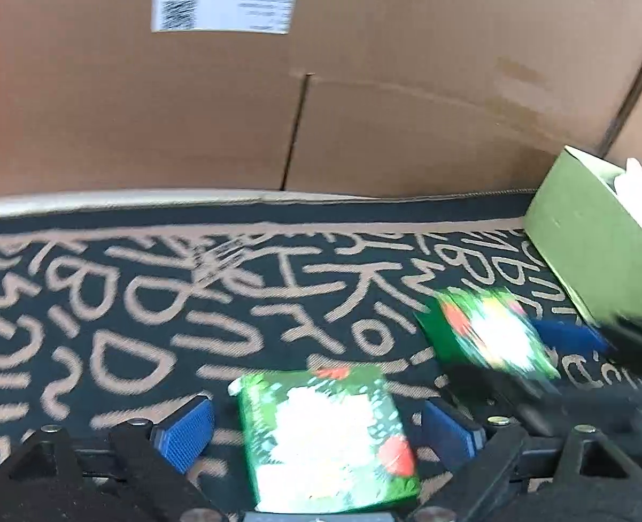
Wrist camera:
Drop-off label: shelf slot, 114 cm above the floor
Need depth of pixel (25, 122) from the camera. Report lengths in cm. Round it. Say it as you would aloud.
twenty-two centimetres
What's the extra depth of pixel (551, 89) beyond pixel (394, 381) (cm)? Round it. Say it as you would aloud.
twelve centimetres
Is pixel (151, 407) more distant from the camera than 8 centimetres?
yes
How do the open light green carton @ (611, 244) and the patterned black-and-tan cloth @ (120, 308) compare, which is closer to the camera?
the patterned black-and-tan cloth
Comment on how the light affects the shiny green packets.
Strong glare washes out the middle of both packets to white.
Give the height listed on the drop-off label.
The label lists a height of 114 cm above the floor.
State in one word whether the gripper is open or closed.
Open
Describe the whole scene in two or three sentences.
Black gripper fingers with blue pads reach over a dark cloth covered in pale lettering. Two shiny green packets with red details lie near the fingers, and a light green box with something white at its opening sits on the right. Brown cardboard fills the background.
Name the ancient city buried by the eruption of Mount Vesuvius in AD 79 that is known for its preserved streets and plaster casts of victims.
The city was Pompeii.
